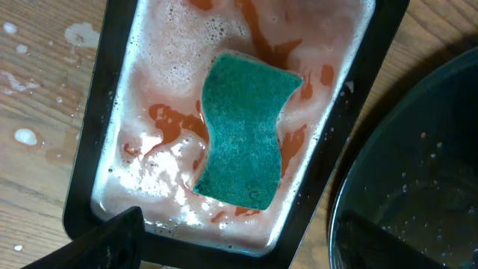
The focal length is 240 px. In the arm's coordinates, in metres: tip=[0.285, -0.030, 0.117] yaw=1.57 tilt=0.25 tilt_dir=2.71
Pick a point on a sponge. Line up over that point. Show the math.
Sponge: pixel (245, 138)
Where the gripper would land: (226, 153)
Offset right in the picture: about 0.014 m
Offset up in the picture: about 0.011 m
Picture right, in the arm's axes = (cos(yaw), sin(yaw)) = (cos(1.57), sin(1.57)) = (0.001, 1.000)
Picture up, in the arm's axes = (-sin(yaw), cos(yaw)) = (-1.000, 0.001)
Move = offset right * picture right + offset up * picture up = 0.014 * (0.001, 1.000) + 0.011 * (-1.000, 0.001) = (-0.011, 0.014) m
Target = tip + move = (0.285, -0.030) + (-0.011, 0.014) = (0.274, -0.016) m
Length of the move = sqrt((-0.011)^2 + 0.014^2) = 0.018 m
Lined up already (within 0.02 m)? 0.018 < 0.02, so yes
